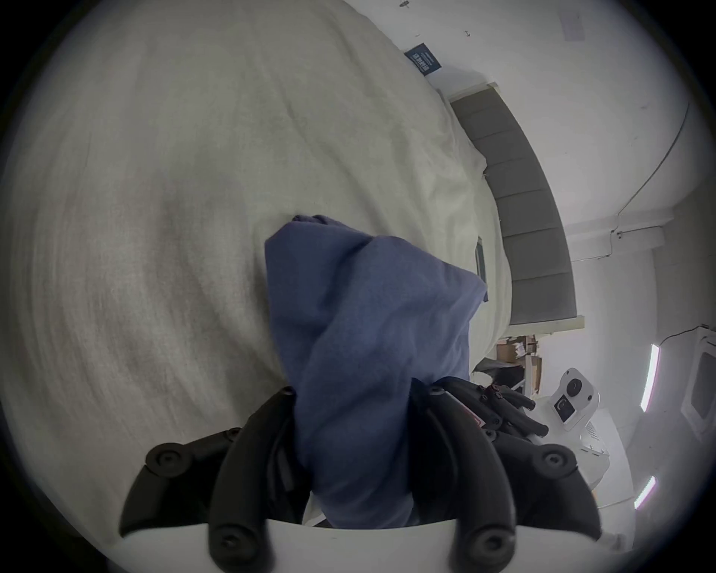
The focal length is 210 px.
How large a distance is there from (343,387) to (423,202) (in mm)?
221

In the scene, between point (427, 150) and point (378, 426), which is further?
point (427, 150)

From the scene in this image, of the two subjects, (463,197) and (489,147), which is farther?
(489,147)

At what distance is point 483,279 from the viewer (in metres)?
0.460

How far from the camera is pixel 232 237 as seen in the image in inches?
3.13

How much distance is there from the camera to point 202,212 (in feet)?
0.224

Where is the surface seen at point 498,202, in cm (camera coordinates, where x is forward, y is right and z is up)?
(66.1, 53.9, 32.6)

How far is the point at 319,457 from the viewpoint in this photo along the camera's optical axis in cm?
7.0

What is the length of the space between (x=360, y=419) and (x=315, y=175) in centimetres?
13.2

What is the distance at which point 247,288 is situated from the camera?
8.5 cm

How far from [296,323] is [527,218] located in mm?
858

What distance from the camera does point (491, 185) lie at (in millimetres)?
674

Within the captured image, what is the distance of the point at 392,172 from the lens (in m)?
0.187

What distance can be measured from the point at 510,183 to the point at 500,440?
0.881 meters

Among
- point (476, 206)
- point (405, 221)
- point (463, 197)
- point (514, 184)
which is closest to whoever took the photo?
point (405, 221)

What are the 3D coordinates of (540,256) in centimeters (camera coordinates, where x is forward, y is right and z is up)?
(56.8, 64.2, 11.0)

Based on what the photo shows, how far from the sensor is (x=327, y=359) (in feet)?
0.281

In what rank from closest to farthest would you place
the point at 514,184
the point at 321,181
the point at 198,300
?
the point at 198,300 < the point at 321,181 < the point at 514,184

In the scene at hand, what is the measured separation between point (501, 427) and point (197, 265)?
0.197 metres

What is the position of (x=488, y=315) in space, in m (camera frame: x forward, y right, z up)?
(0.483, 0.336, -0.072)

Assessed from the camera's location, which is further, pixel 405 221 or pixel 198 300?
pixel 405 221

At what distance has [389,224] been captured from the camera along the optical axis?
17.1 cm

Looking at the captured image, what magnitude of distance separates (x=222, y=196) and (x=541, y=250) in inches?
33.98
